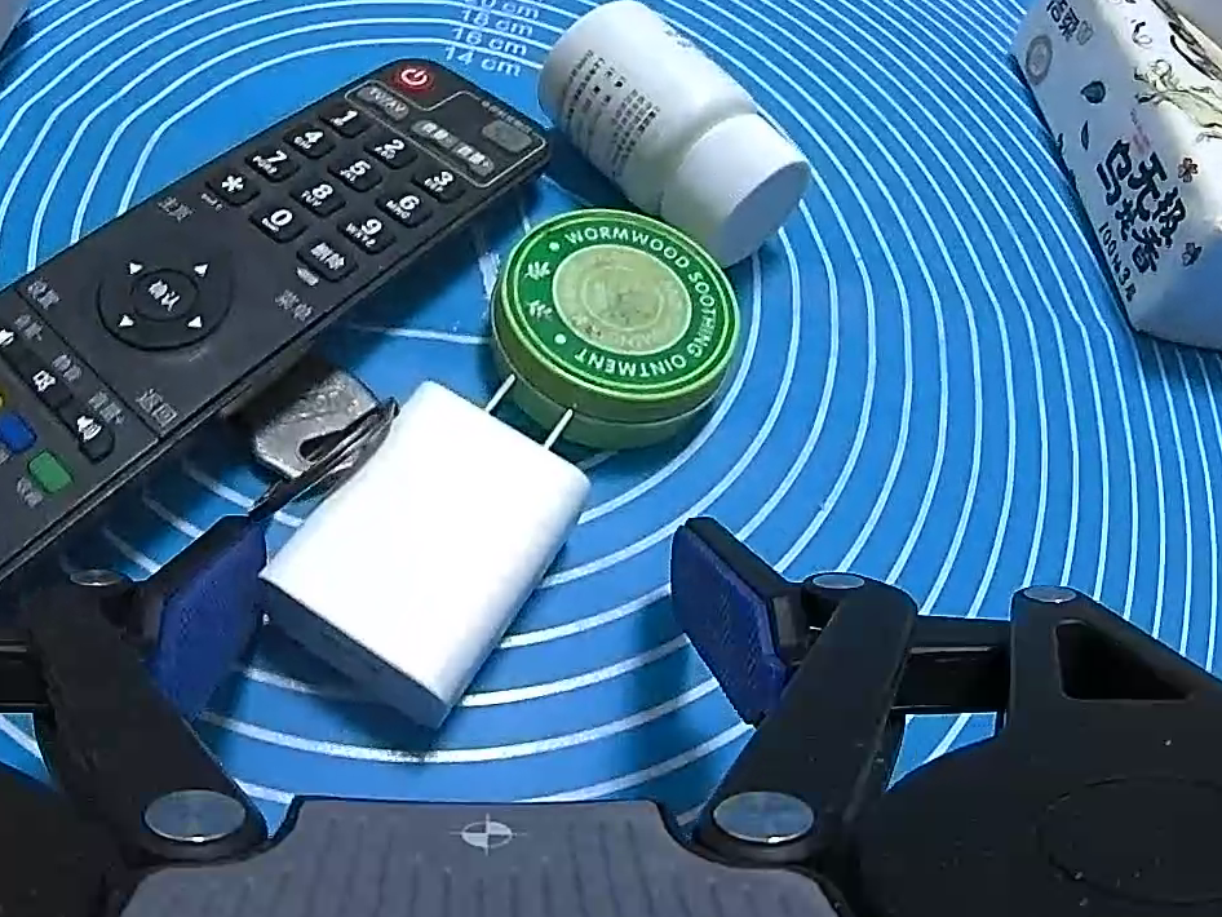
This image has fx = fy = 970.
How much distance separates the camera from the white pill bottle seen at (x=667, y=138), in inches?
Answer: 8.1 in
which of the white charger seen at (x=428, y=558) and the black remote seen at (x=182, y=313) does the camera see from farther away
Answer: the black remote
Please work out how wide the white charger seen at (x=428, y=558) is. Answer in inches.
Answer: 1.4 in
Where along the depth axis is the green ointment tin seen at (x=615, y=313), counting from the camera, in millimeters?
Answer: 186 mm
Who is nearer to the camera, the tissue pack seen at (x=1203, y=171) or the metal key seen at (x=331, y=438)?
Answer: the metal key
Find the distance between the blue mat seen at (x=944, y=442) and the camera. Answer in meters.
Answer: 0.201 m
